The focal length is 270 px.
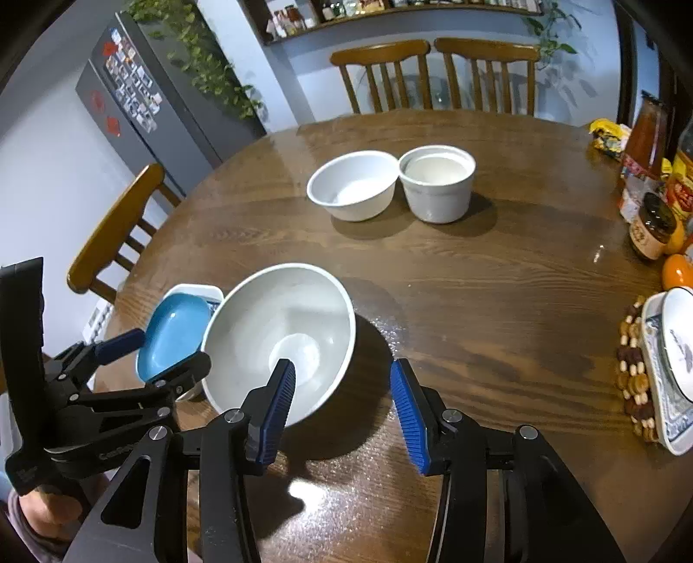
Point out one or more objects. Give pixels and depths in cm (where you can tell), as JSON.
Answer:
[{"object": "bead mat", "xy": [636, 383]}, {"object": "grey fridge", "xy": [143, 113]}, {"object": "wide white bowl", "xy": [353, 184], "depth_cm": 34.9}, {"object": "taller white pot", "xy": [438, 182]}, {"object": "large pale grey bowl", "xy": [282, 334], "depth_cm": 26.3}]

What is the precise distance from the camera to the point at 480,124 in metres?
0.39

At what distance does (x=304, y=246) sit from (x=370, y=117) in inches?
15.89

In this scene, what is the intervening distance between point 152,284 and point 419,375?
48.6 cm

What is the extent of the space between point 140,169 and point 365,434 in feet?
6.50

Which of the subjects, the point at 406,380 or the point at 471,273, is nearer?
the point at 406,380

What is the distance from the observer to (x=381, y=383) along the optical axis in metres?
0.21

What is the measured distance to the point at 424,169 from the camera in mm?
276

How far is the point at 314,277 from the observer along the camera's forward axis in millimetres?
223

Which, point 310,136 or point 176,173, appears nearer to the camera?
point 310,136

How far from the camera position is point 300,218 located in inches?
14.21

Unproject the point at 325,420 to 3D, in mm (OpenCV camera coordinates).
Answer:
(-16, 104, 208)

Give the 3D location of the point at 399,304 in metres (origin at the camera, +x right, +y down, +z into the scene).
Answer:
(0.052, 0.008, 0.245)

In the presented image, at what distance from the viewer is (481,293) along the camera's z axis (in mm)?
224

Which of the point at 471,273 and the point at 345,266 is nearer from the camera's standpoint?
the point at 471,273

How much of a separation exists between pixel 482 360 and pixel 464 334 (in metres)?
0.03

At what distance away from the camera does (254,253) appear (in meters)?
0.35

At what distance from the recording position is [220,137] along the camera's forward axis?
1.11 meters
